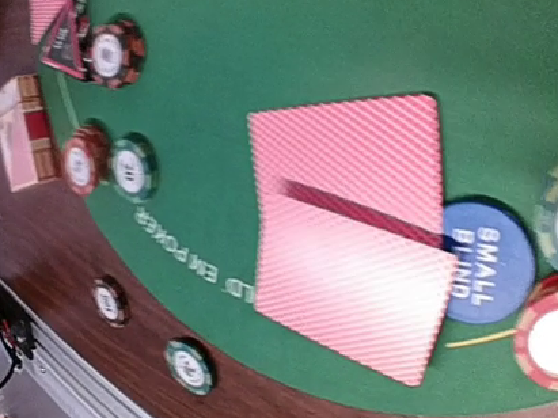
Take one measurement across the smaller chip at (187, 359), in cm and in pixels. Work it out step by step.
Physical size ≈ 4.1 cm
Endpoints: (177, 339), (204, 394)
Apparent size = sqrt((204 - 177)^2 + (394 - 339)^2) = 61 px
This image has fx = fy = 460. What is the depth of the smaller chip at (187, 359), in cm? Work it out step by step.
Depth = focal length * physical size / apparent size = 460 * 4.1 / 61 = 30.9 cm
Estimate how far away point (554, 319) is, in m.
0.13
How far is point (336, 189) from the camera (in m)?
0.19
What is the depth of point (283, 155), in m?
0.20
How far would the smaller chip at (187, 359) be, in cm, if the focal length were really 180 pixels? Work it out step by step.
Depth = focal length * physical size / apparent size = 180 * 4.1 / 61 = 12.1 cm
